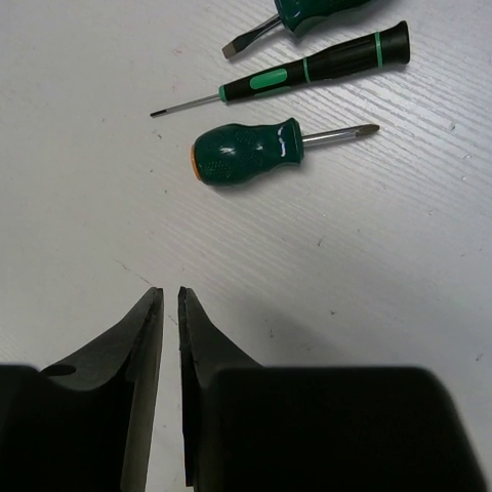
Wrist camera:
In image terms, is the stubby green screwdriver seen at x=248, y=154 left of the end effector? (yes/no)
No.

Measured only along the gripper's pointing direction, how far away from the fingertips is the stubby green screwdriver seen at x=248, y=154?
0.092 m ahead.

